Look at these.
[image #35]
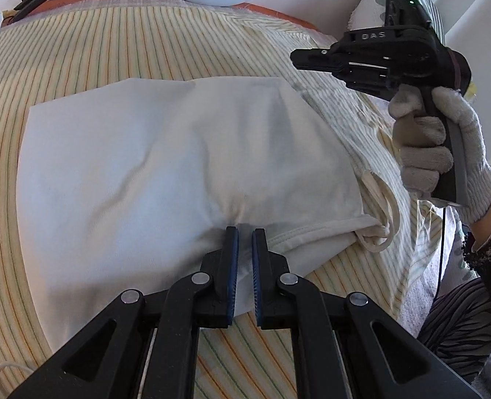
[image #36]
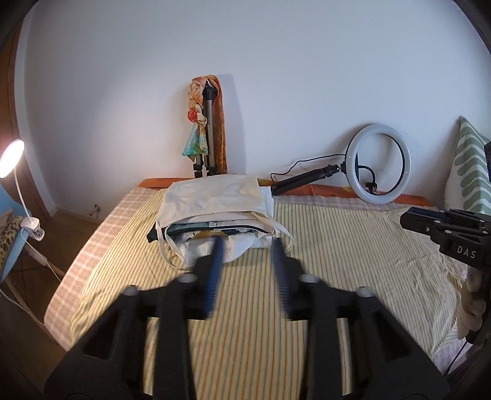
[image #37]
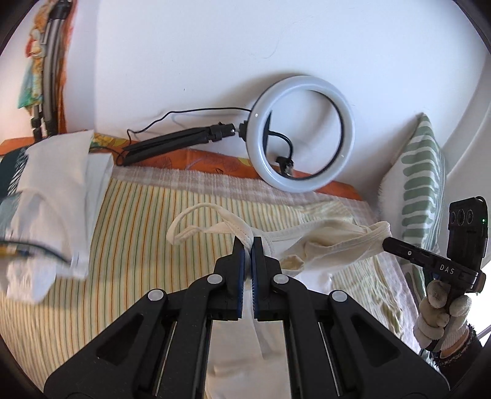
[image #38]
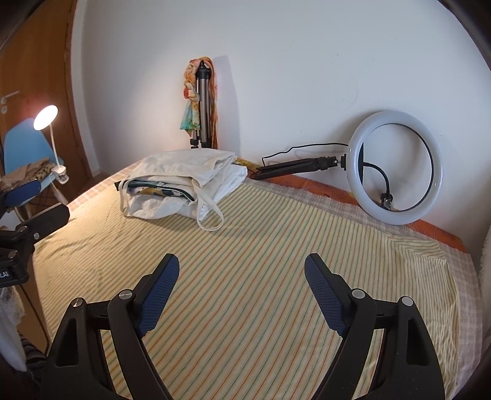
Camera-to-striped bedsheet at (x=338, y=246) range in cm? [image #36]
37.2

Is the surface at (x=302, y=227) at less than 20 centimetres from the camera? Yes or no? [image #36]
No.

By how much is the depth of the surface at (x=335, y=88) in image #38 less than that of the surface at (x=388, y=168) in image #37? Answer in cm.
26.1

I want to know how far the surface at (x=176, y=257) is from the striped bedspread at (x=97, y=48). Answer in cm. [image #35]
20.3

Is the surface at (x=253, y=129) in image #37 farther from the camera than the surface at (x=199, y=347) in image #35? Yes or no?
Yes.

